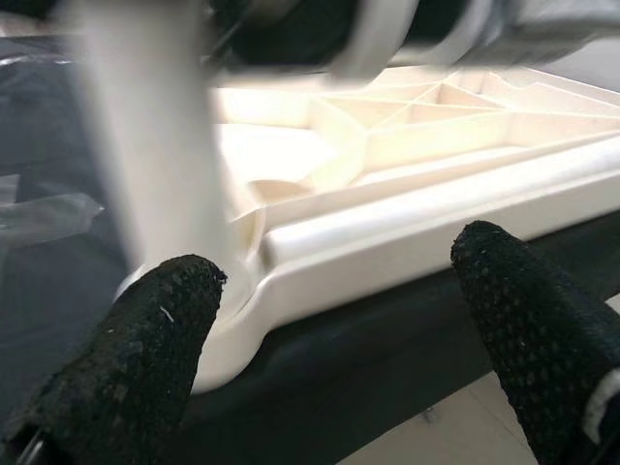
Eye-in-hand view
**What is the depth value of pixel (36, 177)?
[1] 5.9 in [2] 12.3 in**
2

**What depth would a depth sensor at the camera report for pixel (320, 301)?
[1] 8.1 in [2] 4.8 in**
1

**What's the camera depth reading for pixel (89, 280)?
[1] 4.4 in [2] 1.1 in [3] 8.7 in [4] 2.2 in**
3

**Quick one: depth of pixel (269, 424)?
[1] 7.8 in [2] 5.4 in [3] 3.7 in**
1

